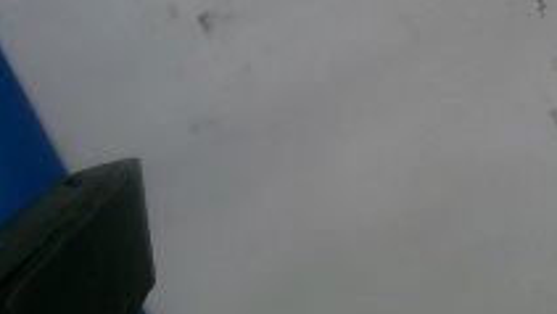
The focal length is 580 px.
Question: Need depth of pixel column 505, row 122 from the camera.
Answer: 21.9 centimetres

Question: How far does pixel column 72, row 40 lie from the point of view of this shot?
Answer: 24.0 centimetres

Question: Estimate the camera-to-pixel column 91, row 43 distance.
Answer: 24.0 centimetres

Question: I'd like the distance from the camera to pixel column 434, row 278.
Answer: 22.9 centimetres

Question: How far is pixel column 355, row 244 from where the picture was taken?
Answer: 23.2 centimetres

